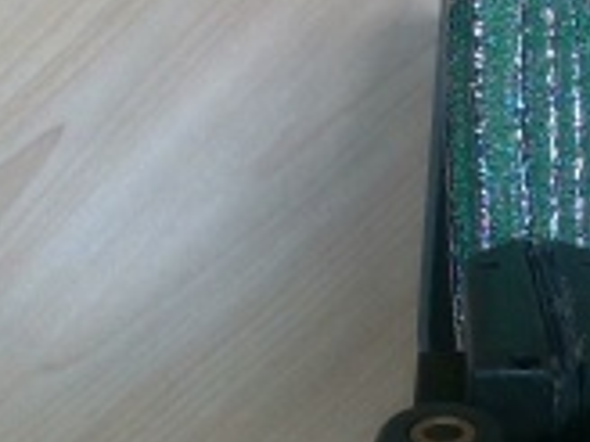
distance from camera to the point at 174,109: 258 mm
the wooden table @ 23,177 z-depth: 267 mm
nearer the camera, the point at 95,152 or the point at 455,440: The point at 455,440
line length the wooden table @ 23,177 to the point at 390,321: 123 mm
deeper object, the point at 390,321 vs the point at 588,73: The point at 390,321
distance from the point at 174,109 to the point at 455,440: 199 mm
distance from camera to the point at 260,120: 252 mm
the point at 476,102 depth estimate: 122 mm
